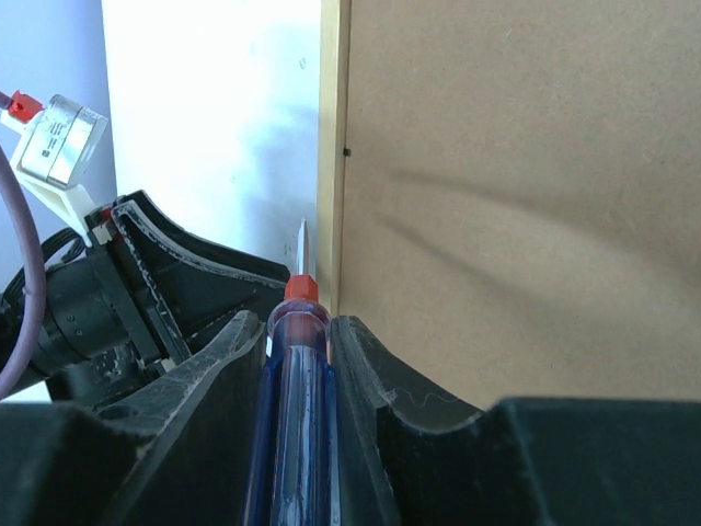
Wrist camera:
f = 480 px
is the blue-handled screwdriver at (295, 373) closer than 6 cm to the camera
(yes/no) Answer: No
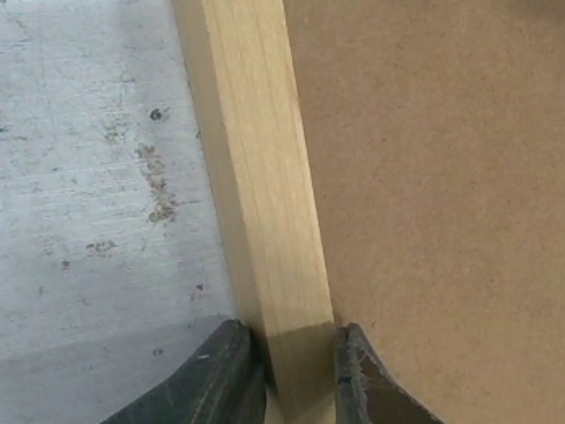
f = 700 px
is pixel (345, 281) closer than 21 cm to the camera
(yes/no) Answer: Yes
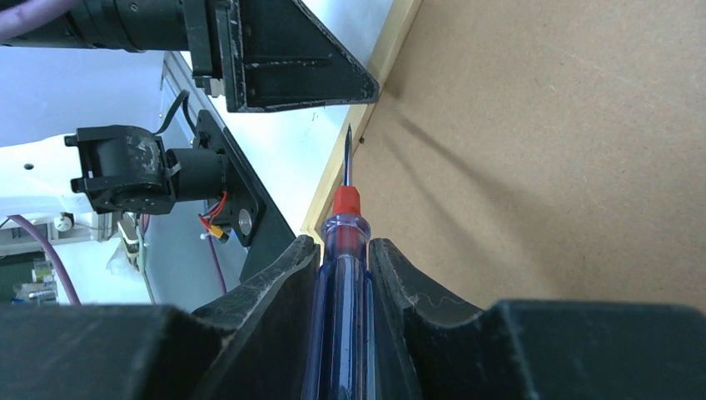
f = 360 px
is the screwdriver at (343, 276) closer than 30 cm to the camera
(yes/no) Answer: Yes
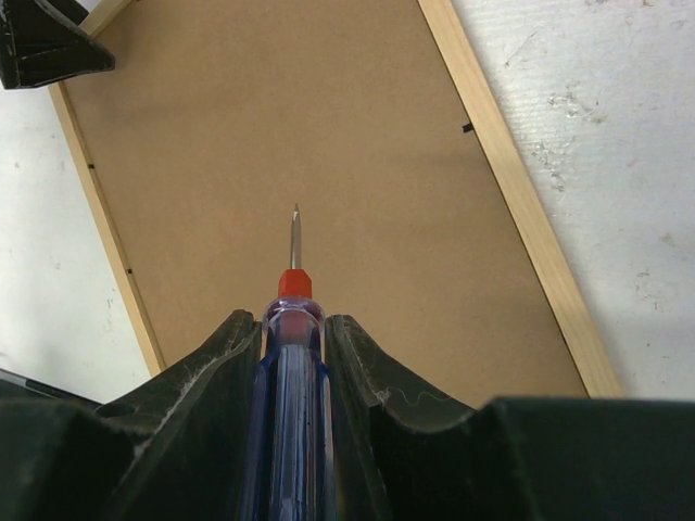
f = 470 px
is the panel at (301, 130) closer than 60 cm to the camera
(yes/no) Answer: Yes
